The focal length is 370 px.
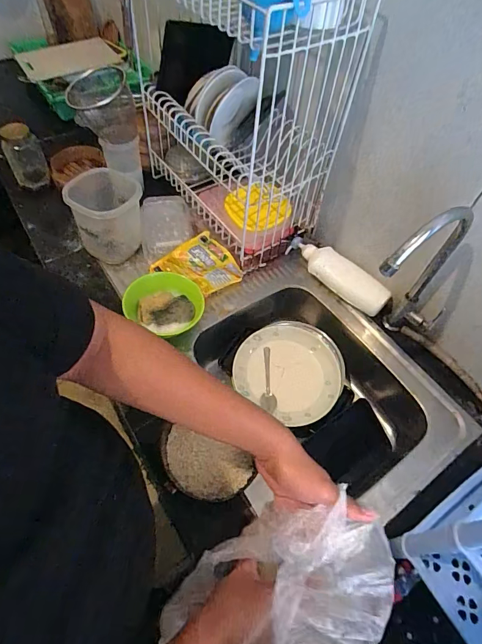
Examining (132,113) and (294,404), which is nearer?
(294,404)

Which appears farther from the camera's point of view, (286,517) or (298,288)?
(298,288)

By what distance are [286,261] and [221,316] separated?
0.227 meters

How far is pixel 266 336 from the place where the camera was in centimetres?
84.3

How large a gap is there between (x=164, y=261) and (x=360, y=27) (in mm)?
546

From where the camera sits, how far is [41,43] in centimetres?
129.0

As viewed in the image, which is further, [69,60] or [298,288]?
[69,60]

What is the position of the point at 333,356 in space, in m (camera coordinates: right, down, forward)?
(0.199, 0.072, 0.818)

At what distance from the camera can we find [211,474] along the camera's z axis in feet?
1.986

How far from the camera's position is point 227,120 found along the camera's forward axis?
80.3cm

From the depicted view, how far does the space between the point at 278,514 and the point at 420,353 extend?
48.5 cm

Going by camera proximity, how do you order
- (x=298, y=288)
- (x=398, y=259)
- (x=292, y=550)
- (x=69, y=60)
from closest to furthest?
1. (x=292, y=550)
2. (x=398, y=259)
3. (x=298, y=288)
4. (x=69, y=60)

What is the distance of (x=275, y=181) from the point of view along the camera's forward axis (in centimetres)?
78.9

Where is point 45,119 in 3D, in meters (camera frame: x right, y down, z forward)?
(-0.786, -0.814, 1.453)

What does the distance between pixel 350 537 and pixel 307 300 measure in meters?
0.534

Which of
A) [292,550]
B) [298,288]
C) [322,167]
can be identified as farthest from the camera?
[298,288]

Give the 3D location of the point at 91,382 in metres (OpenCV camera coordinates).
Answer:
(-0.161, 0.064, 0.405)

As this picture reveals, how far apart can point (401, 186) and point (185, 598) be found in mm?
705

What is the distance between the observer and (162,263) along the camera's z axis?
83.0 cm

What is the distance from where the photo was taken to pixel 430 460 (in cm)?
66.6

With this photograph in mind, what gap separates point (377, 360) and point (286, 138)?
1.655 feet

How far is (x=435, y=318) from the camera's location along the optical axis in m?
0.726

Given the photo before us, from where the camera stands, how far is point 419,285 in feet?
2.321
